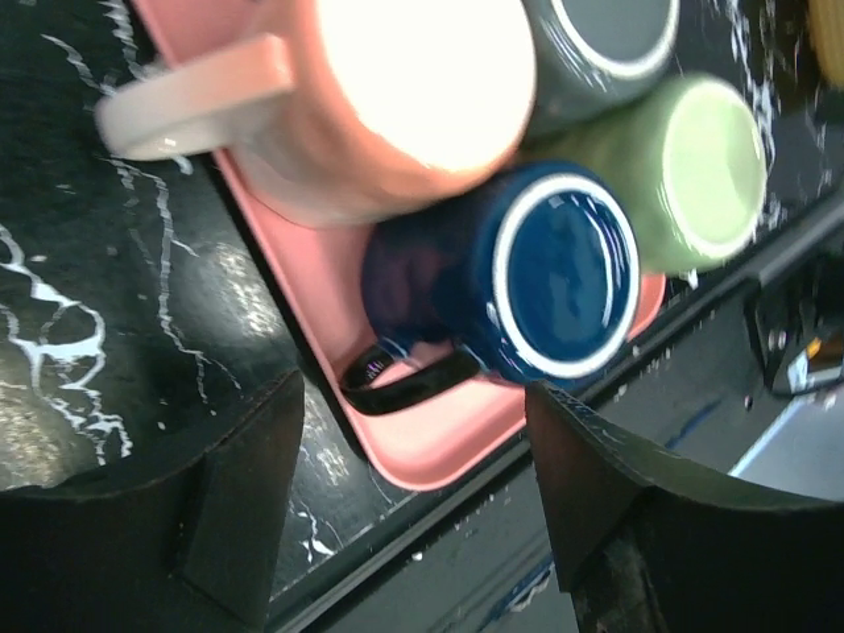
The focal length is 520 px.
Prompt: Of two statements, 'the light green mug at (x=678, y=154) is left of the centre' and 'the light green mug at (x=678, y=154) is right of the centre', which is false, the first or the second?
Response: The first.

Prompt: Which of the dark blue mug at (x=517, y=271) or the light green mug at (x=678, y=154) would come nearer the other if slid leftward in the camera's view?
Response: The light green mug.

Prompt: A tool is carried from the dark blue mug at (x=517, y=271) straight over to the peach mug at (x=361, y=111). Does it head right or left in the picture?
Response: Left.

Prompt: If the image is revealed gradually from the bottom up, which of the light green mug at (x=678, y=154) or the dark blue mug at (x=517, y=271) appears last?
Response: The light green mug.

